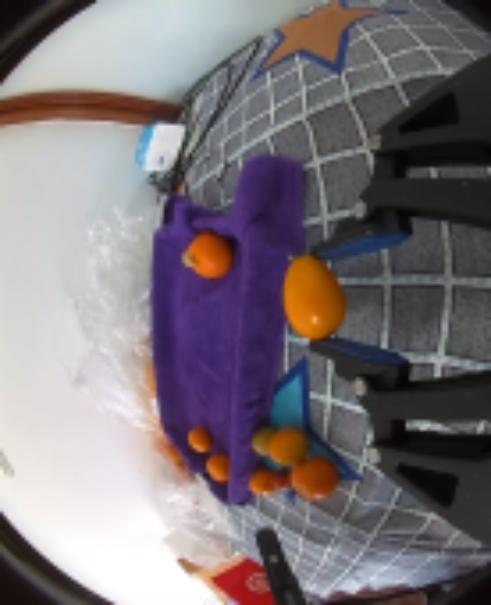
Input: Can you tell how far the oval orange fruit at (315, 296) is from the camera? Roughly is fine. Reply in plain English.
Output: Around 10cm.
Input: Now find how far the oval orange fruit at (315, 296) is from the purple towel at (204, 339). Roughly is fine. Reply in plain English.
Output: Roughly 19cm in a straight line.
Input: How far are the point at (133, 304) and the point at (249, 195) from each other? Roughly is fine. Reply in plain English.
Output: Somewhere around 30cm.
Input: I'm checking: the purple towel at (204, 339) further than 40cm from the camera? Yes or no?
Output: no
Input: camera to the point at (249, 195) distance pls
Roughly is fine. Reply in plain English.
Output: Its depth is about 15cm.
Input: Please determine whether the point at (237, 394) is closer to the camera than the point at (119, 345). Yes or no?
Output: yes
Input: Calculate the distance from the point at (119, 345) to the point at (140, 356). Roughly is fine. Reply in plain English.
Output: Straight line: 5cm.
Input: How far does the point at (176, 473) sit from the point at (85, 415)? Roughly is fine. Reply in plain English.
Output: Around 24cm, point to point.
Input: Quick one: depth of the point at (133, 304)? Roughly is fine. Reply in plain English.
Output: Depth: 35cm.
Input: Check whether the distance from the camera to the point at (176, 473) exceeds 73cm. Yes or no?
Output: no
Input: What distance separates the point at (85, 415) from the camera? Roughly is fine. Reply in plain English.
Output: Looks like 36cm.
